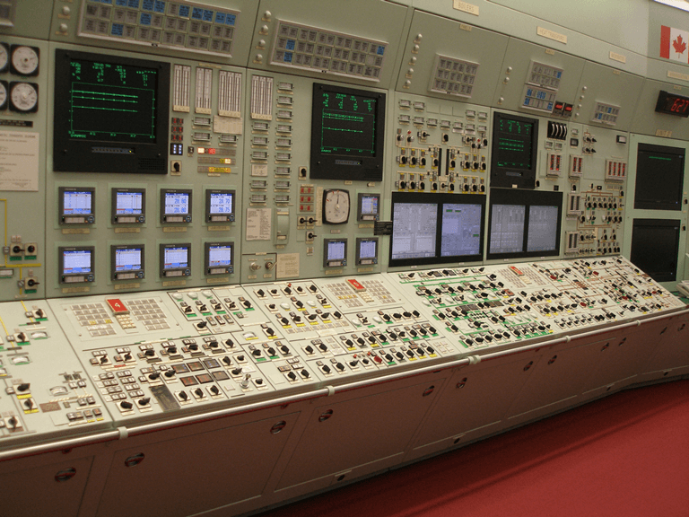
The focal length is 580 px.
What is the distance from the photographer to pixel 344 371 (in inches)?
112

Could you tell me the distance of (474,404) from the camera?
3803 mm

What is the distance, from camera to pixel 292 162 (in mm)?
3480

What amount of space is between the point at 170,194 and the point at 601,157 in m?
4.22

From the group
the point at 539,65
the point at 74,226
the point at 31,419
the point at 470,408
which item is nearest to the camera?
the point at 31,419

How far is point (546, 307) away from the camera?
4.28m

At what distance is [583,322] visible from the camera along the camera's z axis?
4242 mm

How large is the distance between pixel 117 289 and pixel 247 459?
3.54 feet

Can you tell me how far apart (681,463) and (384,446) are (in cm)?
227

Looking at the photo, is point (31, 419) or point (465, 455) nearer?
point (31, 419)

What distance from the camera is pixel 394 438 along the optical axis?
11.1 ft

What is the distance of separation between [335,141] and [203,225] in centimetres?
102

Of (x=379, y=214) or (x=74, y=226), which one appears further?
(x=379, y=214)

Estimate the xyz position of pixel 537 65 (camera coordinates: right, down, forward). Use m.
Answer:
(1.53, -1.52, 4.55)

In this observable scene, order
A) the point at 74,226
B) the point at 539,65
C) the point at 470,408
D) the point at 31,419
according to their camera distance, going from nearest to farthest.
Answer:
the point at 31,419 < the point at 74,226 < the point at 470,408 < the point at 539,65

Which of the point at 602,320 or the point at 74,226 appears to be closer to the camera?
the point at 74,226

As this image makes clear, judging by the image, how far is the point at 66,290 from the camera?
9.14ft

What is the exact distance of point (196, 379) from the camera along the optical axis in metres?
2.49

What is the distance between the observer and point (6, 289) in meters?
2.63

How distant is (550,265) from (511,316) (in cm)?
131

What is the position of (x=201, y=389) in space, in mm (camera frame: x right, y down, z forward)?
(-602, 553, 2428)

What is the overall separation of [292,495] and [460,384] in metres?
1.20

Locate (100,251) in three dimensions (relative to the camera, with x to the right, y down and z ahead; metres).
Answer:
(-1.22, -0.03, 2.88)
